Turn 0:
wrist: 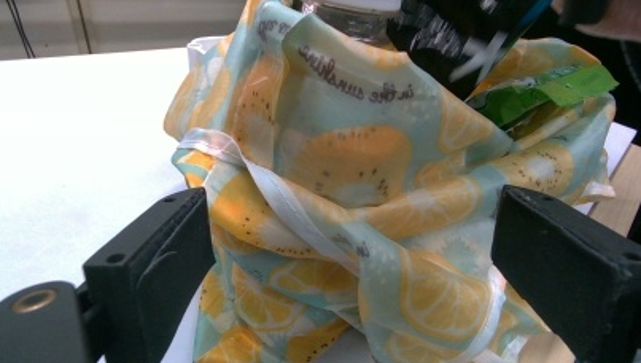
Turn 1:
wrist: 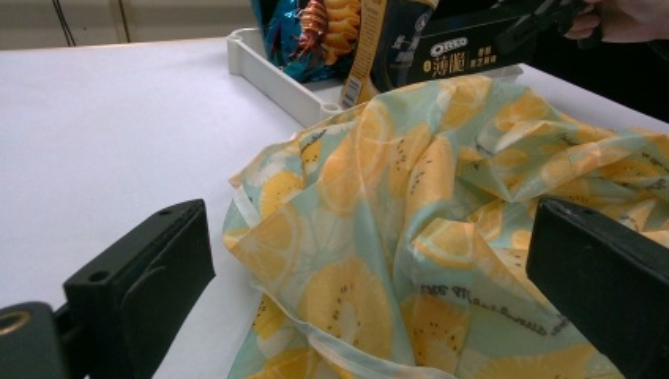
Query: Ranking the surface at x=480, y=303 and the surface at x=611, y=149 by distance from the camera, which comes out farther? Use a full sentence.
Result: Of the surface at x=480, y=303 and the surface at x=611, y=149, the camera is farther from the surface at x=611, y=149.
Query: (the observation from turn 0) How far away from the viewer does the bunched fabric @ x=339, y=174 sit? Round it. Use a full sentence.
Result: In camera coordinates, the bunched fabric @ x=339, y=174 has a depth of 11 cm.
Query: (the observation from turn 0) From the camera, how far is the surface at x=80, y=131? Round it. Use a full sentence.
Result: The distance from the camera to the surface at x=80, y=131 is 29 cm.
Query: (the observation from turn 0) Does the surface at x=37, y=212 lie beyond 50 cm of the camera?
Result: no
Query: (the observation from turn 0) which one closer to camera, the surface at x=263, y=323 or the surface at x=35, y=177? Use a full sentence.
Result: In the comparison between the surface at x=263, y=323 and the surface at x=35, y=177, the closer to the camera is the surface at x=263, y=323.
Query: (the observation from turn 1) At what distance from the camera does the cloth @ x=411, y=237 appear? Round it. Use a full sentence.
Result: The depth of the cloth @ x=411, y=237 is 10 cm.
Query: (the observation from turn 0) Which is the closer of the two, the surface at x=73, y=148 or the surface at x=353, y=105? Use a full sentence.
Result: For the surface at x=73, y=148 versus the surface at x=353, y=105, closer to the camera is the surface at x=353, y=105.
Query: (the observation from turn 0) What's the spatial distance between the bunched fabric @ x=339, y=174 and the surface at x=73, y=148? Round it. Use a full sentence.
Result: distance from the bunched fabric @ x=339, y=174 to the surface at x=73, y=148 is roughly 26 cm
